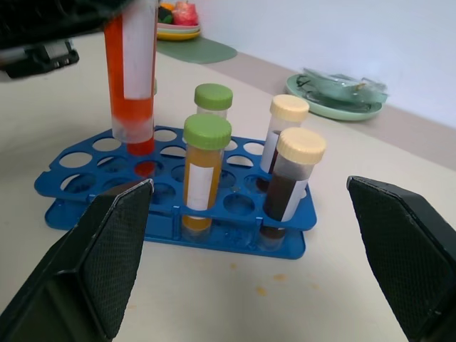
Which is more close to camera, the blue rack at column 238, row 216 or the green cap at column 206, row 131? The green cap is closer to the camera.
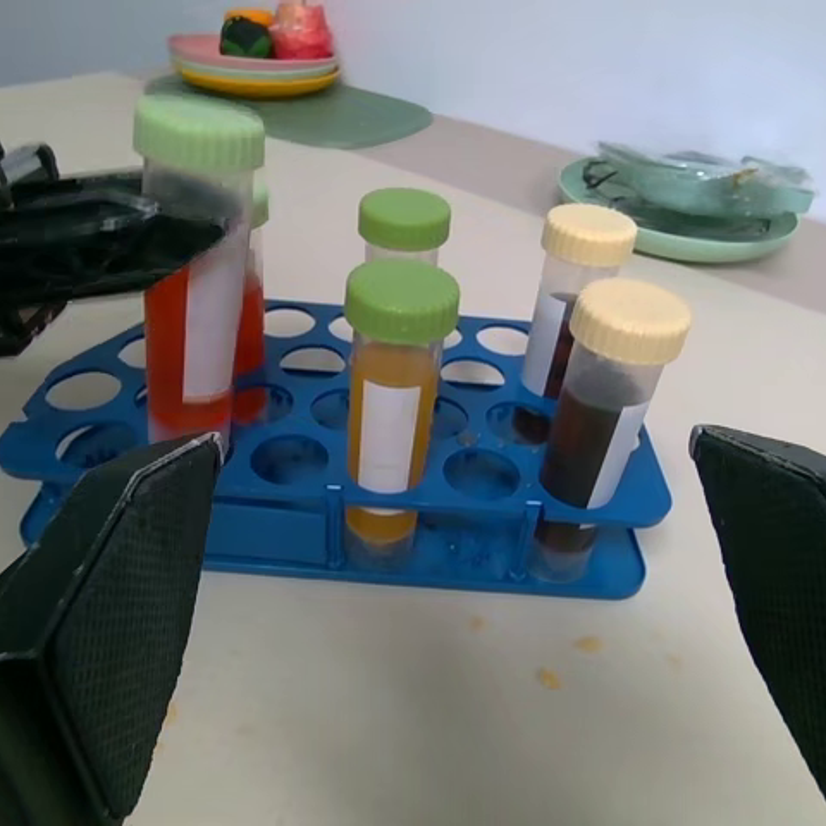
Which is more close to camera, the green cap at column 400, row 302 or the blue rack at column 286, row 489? The green cap is closer to the camera.
